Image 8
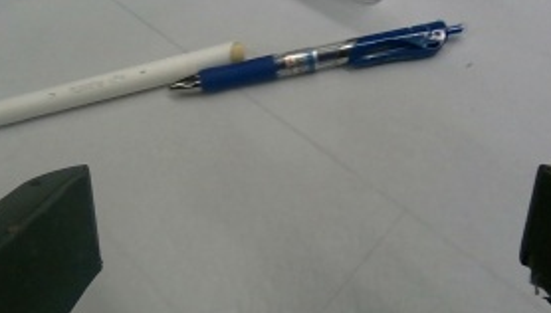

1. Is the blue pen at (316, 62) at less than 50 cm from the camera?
yes
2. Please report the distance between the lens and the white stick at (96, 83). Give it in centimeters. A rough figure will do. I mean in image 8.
about 22 cm
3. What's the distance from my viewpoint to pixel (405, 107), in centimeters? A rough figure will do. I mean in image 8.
about 20 cm
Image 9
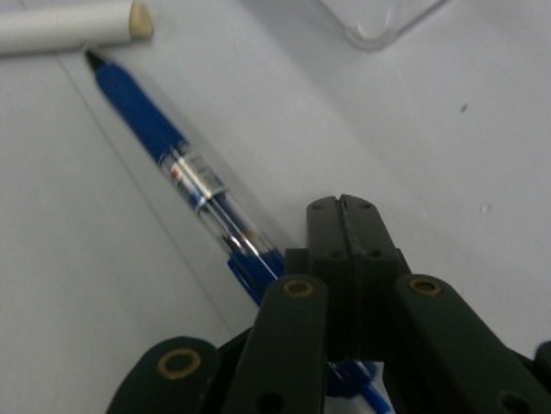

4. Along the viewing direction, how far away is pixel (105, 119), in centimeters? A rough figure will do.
about 13 cm
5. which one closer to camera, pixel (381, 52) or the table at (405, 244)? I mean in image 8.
the table at (405, 244)
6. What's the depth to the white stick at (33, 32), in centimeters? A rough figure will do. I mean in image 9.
about 14 cm
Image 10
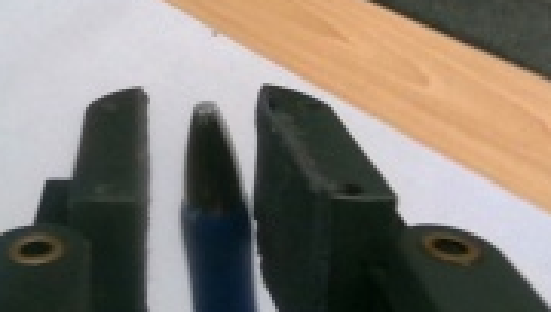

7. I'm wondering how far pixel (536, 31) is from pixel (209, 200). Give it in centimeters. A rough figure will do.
about 151 cm
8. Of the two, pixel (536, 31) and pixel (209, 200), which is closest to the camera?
pixel (209, 200)
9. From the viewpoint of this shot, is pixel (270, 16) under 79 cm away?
yes
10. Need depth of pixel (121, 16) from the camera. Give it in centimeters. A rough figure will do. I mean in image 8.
about 25 cm
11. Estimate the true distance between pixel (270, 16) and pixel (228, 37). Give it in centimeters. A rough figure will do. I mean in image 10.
about 6 cm
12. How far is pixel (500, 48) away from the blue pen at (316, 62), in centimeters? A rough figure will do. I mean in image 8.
about 9 cm
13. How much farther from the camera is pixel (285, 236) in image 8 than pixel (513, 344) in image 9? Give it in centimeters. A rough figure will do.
8 cm
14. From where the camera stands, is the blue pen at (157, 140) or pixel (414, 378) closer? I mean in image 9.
pixel (414, 378)
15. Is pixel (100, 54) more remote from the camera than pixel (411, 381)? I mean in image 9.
yes
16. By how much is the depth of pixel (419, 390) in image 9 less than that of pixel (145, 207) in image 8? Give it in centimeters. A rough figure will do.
13 cm
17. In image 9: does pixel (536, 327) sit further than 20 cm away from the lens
no
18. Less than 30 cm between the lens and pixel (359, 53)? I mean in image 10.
no
